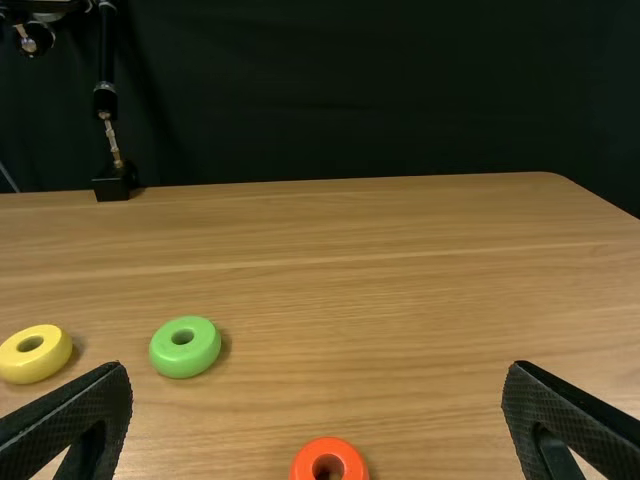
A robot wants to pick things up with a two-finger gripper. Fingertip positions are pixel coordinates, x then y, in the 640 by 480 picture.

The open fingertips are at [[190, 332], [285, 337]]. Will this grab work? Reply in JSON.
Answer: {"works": false, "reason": "finger_hits_object"}

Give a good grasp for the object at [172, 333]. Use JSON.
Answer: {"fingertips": [[138, 368], [234, 338]]}

